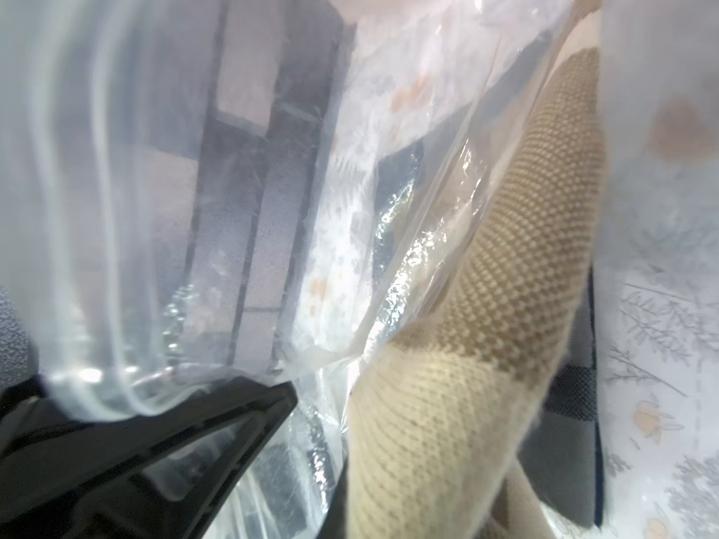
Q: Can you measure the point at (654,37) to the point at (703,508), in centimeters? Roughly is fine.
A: 26 cm.
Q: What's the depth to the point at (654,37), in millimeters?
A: 181 mm.
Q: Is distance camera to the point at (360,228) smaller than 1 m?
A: Yes.
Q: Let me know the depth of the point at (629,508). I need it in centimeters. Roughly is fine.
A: 17 cm.
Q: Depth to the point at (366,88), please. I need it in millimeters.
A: 487 mm.
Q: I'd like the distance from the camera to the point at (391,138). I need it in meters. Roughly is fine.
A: 0.42 m.
